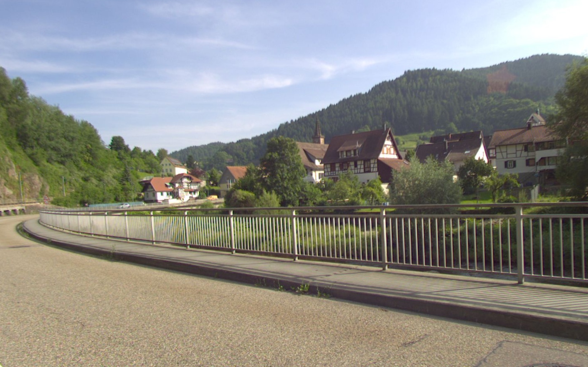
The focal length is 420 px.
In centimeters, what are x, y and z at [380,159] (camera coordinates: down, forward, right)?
(-447, 7927, 1657)

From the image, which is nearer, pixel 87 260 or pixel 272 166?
pixel 87 260

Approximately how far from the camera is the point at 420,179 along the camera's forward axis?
36.5 meters

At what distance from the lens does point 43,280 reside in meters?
9.41

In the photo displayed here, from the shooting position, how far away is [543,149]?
66.1 m

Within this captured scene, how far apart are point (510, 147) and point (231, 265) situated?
73.3m

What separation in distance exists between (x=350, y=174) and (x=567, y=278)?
66041mm

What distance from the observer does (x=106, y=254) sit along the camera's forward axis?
13.5 meters

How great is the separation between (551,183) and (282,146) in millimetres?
40237

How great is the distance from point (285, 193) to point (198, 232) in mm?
53920

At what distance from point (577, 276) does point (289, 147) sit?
62.2 meters

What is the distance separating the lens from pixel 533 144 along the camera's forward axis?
68.6 m

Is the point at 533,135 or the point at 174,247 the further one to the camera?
the point at 533,135

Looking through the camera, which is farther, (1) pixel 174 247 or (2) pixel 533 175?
(2) pixel 533 175

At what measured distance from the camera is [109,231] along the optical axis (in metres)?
18.0

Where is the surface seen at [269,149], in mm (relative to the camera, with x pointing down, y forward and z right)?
(-5214, 67642, -3872)

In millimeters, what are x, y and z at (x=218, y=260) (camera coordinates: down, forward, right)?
(1808, 10035, -1802)

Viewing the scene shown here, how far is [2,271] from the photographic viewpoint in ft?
36.2

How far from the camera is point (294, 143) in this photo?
66.6 metres

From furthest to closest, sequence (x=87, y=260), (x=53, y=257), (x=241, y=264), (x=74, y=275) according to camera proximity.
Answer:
(x=53, y=257), (x=87, y=260), (x=74, y=275), (x=241, y=264)

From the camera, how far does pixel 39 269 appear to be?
11262 millimetres

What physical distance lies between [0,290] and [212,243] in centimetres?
484

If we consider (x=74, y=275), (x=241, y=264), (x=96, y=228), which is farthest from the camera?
(x=96, y=228)
